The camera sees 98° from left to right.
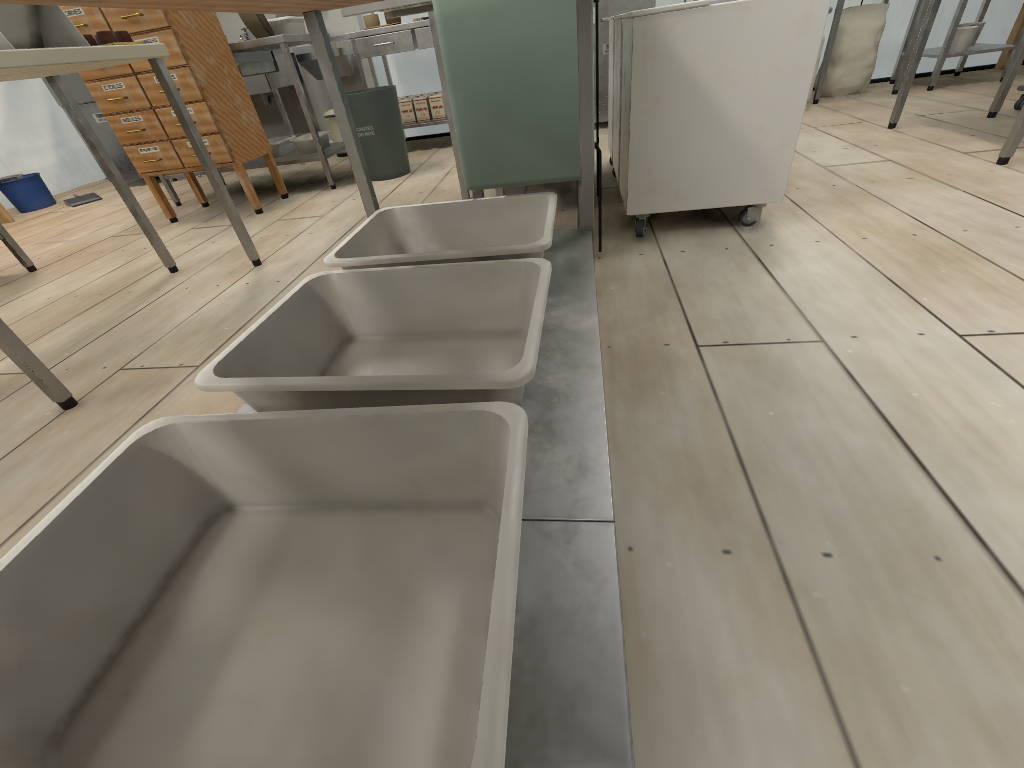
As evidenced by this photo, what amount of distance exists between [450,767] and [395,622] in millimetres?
149

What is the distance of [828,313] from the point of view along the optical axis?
1.252m

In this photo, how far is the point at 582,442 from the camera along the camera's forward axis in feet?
2.237

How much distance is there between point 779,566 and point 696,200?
4.757 ft

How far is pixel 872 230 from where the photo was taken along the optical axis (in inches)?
64.21

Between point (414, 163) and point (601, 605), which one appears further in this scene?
point (414, 163)

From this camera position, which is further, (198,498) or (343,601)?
(198,498)

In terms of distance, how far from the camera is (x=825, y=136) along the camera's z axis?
273.4cm

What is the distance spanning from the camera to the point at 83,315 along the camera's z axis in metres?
1.935

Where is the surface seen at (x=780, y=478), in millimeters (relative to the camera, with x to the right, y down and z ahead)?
(510, 180, 846)

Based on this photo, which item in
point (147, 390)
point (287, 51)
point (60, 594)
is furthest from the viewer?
point (287, 51)

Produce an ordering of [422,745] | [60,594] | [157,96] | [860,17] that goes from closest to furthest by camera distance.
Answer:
1. [422,745]
2. [60,594]
3. [157,96]
4. [860,17]

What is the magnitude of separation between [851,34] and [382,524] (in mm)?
4858

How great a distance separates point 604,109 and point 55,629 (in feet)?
14.192

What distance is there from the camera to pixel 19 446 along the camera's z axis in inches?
48.50

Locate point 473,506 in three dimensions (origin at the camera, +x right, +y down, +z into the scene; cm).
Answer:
(-5.3, 16.7, 60.7)

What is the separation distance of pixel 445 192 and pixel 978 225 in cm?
249.2

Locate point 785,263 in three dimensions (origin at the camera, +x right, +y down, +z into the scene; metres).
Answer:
(0.931, -0.410, 1.515)

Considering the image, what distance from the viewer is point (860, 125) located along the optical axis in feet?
9.309

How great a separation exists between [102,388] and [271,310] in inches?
41.20

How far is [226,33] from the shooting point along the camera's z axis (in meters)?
4.188

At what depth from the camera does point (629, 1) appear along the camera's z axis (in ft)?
10.791

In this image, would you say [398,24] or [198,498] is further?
[398,24]
